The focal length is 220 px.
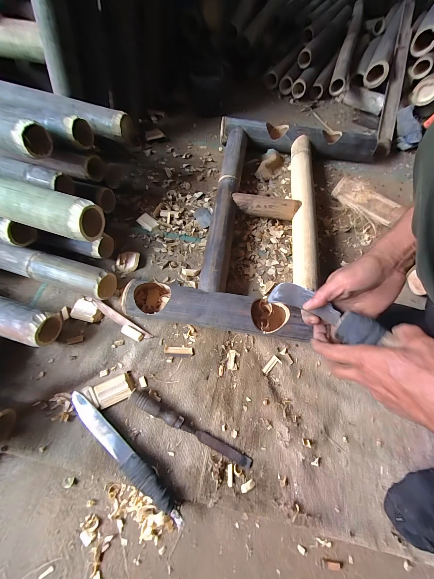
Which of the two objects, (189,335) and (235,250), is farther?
(235,250)

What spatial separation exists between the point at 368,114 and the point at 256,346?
1016 millimetres

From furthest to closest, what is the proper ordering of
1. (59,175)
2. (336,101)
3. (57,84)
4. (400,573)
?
(336,101) → (57,84) → (59,175) → (400,573)

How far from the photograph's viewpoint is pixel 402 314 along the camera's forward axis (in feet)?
1.418

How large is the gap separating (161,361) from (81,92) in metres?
0.964

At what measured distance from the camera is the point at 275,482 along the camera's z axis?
37.7 cm

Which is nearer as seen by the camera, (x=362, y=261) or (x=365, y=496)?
(x=362, y=261)

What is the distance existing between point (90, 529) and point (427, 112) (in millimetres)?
1488

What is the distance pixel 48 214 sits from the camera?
35.4 cm

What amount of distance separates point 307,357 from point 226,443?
0.233 m

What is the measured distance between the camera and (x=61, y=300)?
0.501 meters

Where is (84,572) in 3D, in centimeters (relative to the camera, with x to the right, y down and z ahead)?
(-19.8, 42.2, 33.1)

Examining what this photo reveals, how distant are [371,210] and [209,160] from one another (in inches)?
20.06

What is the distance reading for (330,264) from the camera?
58.9 centimetres

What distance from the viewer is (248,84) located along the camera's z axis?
35.56 inches

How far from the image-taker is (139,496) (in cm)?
36.2

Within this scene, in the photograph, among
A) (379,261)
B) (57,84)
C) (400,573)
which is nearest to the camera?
(379,261)

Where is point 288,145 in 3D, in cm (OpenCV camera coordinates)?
(23.4, -47.1, 72.2)

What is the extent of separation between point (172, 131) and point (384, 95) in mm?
782

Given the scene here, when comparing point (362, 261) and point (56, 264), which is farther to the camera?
point (56, 264)

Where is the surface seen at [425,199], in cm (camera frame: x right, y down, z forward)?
(19.5, -8.4, 20.7)

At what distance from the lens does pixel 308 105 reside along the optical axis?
88.3 centimetres

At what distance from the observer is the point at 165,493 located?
35.1 cm
